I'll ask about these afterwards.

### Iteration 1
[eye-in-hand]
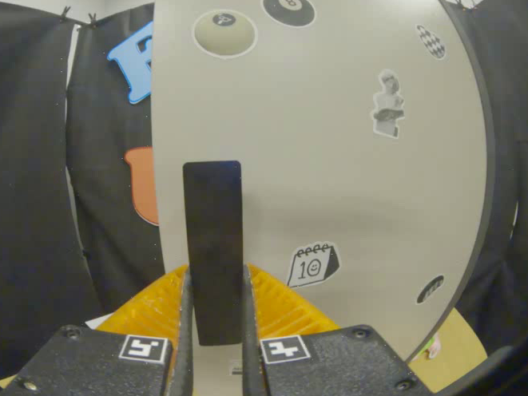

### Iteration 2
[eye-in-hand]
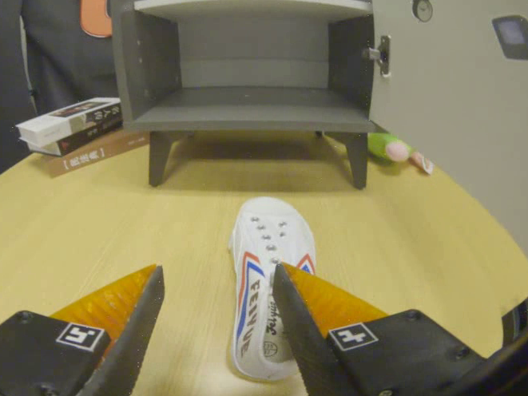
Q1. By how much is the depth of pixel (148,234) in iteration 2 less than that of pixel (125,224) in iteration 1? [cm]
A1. 49.1cm

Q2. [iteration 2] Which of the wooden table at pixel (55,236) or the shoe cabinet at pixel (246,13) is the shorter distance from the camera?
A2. The wooden table

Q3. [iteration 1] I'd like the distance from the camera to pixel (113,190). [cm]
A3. 78.0cm

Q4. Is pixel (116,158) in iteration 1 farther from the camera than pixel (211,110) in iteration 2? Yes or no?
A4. Yes

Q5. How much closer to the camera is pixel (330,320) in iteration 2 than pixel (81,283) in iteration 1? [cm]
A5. 71.9cm

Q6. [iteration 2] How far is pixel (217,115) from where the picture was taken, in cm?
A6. 32.4cm

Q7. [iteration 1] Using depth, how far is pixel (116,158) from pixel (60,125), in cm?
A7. 31.0cm

